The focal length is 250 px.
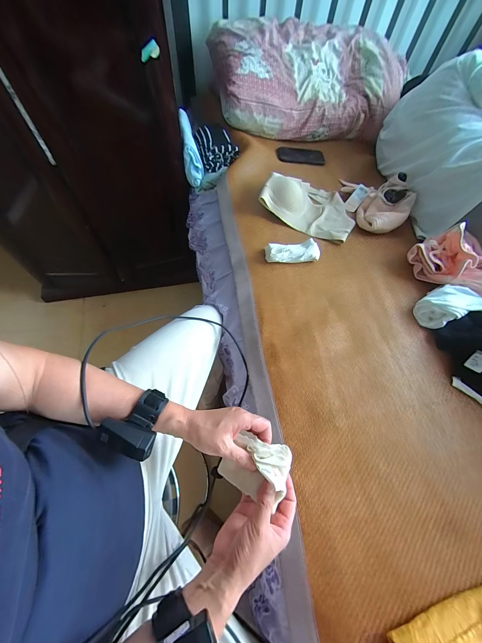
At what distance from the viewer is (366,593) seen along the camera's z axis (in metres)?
0.368

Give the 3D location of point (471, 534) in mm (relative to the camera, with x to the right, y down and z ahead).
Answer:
(369, 341, 402)

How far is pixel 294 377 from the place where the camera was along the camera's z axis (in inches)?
20.55

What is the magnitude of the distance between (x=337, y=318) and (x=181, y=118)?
798mm

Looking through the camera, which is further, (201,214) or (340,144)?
(340,144)

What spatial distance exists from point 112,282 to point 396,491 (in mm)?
1217

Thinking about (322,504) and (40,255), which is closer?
(322,504)

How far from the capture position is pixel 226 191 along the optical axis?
0.811 metres

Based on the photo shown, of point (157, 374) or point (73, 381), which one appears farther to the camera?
point (157, 374)

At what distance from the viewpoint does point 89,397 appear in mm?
337

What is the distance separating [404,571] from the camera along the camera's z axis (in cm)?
37.9

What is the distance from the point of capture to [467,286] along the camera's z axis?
1.918 feet

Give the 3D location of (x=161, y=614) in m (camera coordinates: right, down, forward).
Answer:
(-0.086, 0.317, 0.271)

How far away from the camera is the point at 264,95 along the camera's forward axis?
83.9cm

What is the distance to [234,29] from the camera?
0.867m

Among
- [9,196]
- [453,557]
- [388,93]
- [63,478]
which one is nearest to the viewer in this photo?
[63,478]

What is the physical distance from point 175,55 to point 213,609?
3.054 feet

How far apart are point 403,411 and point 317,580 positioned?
314 mm

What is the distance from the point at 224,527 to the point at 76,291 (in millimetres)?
1129

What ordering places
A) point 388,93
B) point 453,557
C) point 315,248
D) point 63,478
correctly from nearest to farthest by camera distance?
point 63,478 → point 453,557 → point 315,248 → point 388,93

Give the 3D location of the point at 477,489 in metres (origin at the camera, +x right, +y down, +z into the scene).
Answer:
(0.404, 0.287, 0.429)

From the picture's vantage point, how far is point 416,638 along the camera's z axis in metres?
0.324

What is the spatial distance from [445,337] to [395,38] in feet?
4.707
